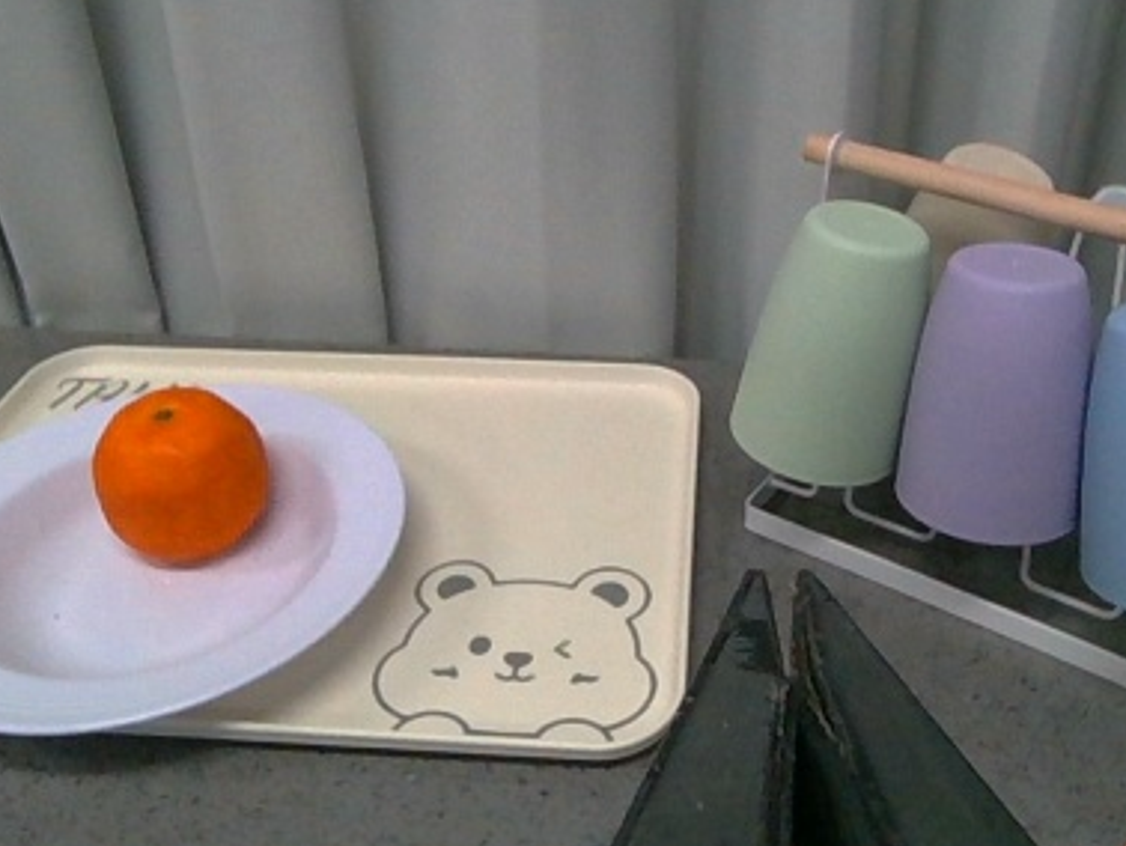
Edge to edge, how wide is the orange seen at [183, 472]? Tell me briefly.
I'd say 72 millimeters.
